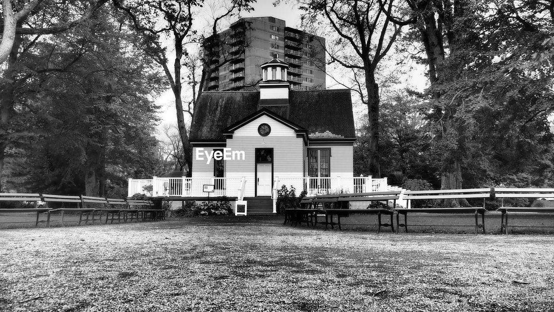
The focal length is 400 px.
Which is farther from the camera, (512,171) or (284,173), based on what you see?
(512,171)

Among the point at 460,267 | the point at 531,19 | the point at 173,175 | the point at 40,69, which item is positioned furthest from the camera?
the point at 173,175

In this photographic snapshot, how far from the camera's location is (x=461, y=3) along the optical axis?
58.3 feet

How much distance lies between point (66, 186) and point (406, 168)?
29.6m

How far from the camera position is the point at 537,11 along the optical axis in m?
16.0

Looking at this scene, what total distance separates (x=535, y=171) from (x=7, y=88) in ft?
106

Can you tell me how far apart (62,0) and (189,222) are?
10913mm

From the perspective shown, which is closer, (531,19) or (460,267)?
(460,267)

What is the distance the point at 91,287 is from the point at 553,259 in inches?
230

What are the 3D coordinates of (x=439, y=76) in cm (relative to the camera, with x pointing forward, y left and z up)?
(1838, -751, 366)

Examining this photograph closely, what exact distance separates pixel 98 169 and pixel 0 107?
9.45 metres

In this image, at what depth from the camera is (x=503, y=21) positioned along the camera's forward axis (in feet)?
52.7

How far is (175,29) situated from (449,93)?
698 inches

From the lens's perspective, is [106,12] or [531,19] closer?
[531,19]

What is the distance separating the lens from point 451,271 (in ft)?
15.1

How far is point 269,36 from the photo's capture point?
7681 centimetres

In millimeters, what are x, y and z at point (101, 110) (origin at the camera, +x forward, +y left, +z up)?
(27767, 12416, 3211)

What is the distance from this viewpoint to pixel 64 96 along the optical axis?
2329cm

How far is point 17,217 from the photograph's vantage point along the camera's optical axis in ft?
67.1

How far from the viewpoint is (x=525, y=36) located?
1547 centimetres

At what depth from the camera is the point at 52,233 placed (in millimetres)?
9141

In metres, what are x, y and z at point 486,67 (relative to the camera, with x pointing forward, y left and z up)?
(16.45, -8.63, 3.66)

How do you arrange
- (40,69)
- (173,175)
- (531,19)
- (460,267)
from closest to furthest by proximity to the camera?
1. (460,267)
2. (531,19)
3. (40,69)
4. (173,175)
